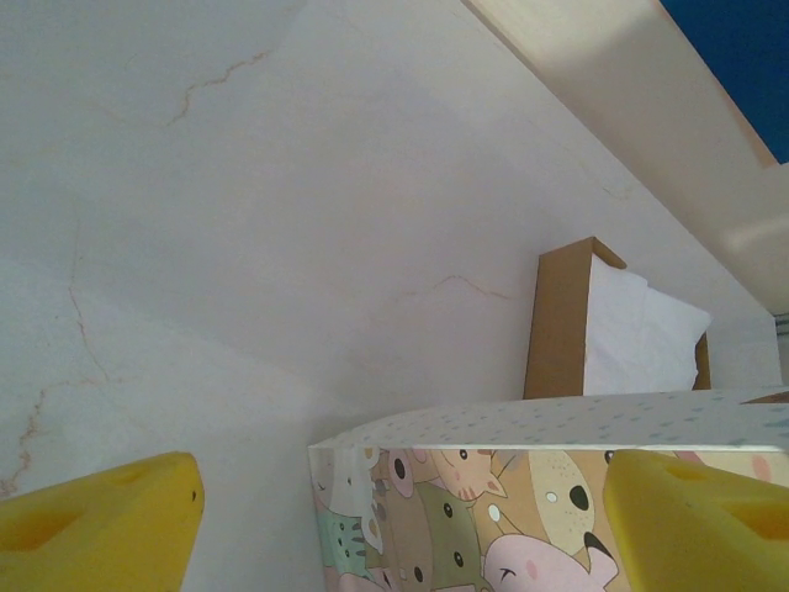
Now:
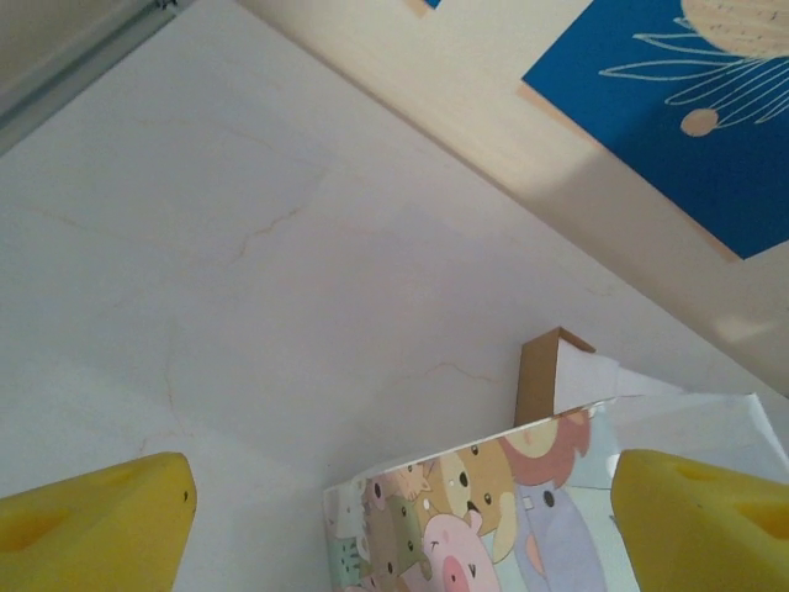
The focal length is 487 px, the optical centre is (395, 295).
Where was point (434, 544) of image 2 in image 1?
[507, 573]
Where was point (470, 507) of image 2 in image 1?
[590, 543]
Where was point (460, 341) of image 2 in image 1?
[472, 248]
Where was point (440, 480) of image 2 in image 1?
[527, 488]
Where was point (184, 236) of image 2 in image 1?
[88, 77]
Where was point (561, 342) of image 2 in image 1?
[593, 256]
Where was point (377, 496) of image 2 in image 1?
[400, 476]
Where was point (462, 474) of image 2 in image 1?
[578, 489]
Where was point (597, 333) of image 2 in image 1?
[613, 242]
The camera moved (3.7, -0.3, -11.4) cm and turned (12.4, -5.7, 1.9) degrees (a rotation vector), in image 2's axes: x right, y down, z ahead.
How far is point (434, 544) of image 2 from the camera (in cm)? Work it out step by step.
In image 1: (507, 573)
Lens distortion: small
With the camera's turn undone = (507, 573) rotated by (-12.4, 5.7, -1.9) degrees = (597, 743)
Shift in y = 743 − 544 = 199 px
Pixels from centre = 743 − 295 = 448 px
Depth = (focal length × move down − pixels from centre × move ahead) / shift = (487 × (-0.3) − 448 × (-11.4)) / 199 = (-146.1 − (-5107.2)) / 199 = 4961.1 / 199 = 24.9 cm
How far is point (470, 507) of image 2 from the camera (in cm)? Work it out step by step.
In image 1: (590, 543)
Lens distortion: small
With the camera's turn undone = (590, 543) rotated by (-12.4, 5.7, -1.9) degrees = (697, 704)
Shift in x = 697 − 470 = 227 px
Pixels from centre = 697 − 395 = 302 px
Depth = (focal length × move right − pixels from centre × move ahead) / shift = (487 × 3.7 − 302 × (-11.4)) / 227 = (1801.9 − (-3442.8)) / 227 = 5244.7 / 227 = 23.1 cm
